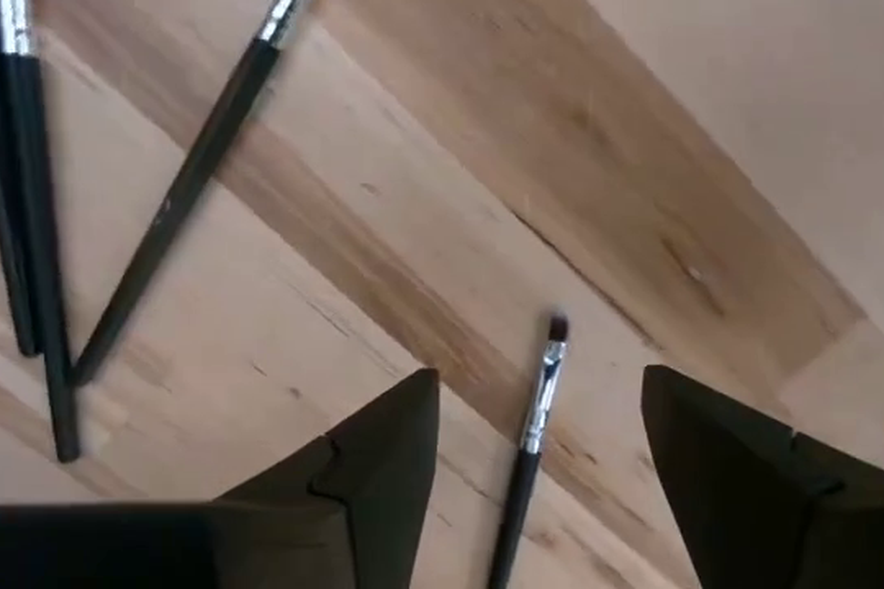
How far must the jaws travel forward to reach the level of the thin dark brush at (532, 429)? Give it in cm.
2.5 centimetres
